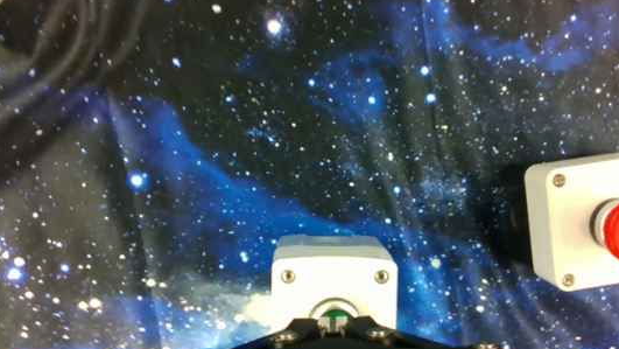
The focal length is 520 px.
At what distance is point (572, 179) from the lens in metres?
0.289

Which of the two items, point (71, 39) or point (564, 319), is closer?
point (71, 39)

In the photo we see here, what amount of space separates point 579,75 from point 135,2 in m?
0.294

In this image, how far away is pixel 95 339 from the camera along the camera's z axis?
0.360 meters

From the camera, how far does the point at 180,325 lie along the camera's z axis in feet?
1.181

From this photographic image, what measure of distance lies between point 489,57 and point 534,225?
0.381 ft

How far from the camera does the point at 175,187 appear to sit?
13.90 inches

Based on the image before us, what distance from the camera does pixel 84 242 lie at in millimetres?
355

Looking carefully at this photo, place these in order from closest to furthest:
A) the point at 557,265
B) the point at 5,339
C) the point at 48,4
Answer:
1. the point at 557,265
2. the point at 48,4
3. the point at 5,339

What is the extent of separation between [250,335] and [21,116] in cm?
20.4

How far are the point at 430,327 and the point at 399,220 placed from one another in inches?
3.12

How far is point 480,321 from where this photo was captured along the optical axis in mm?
361

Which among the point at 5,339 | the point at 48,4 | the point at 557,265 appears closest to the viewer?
the point at 557,265

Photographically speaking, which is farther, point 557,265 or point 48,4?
point 48,4

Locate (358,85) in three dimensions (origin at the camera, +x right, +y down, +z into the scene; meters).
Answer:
(0.032, -0.059, 0.350)

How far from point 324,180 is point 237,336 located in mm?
123

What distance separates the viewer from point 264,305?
36.0cm

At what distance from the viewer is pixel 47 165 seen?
13.82 inches

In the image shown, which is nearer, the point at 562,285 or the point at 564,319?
the point at 562,285

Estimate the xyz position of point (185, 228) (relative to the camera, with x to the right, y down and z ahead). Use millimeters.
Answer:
(-82, 36, 355)

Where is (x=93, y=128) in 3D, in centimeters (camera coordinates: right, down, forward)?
(-13.9, -2.9, 34.9)

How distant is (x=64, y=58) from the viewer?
1.117 feet

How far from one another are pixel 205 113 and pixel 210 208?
0.062 m
